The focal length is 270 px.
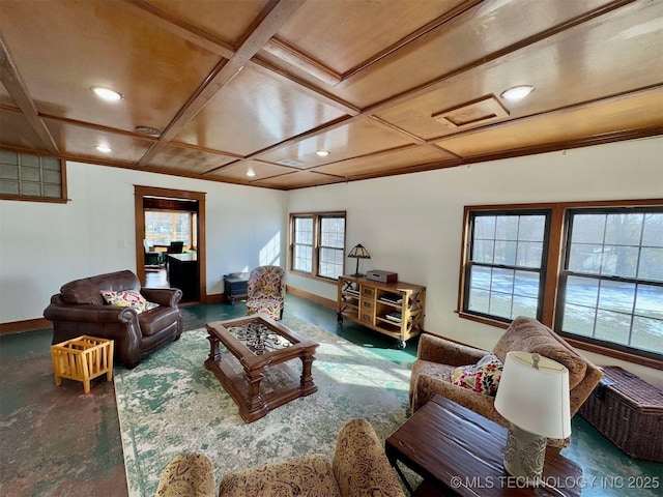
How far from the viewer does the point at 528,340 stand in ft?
5.98

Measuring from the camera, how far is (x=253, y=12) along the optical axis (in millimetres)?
1188

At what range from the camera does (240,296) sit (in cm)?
546

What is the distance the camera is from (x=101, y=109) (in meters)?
2.25

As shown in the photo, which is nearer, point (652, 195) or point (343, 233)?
point (652, 195)

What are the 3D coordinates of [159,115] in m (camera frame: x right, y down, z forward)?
(-1.48, -1.14, 2.36)

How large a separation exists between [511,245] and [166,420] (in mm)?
3842

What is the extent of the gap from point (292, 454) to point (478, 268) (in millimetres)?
2915

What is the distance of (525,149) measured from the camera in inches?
116

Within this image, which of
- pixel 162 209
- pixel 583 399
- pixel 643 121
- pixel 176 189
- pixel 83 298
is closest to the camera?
pixel 583 399

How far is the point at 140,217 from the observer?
182 inches

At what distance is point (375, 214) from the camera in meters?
4.65

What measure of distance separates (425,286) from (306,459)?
10.0 feet

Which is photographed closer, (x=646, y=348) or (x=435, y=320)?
(x=646, y=348)

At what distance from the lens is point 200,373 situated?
2.89 m

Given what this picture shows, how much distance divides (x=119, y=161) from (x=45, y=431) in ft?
12.0

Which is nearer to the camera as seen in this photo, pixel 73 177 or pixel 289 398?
pixel 289 398

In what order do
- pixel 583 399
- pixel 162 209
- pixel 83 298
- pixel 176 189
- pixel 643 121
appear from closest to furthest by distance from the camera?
pixel 583 399 → pixel 643 121 → pixel 83 298 → pixel 176 189 → pixel 162 209

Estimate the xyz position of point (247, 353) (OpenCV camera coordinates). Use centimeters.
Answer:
(-75, 93, 242)

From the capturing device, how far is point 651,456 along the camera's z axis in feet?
6.29

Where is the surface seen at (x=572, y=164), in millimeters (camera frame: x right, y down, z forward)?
(2392, -839, 2721)

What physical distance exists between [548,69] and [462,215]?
216 cm

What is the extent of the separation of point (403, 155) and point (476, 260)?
162cm
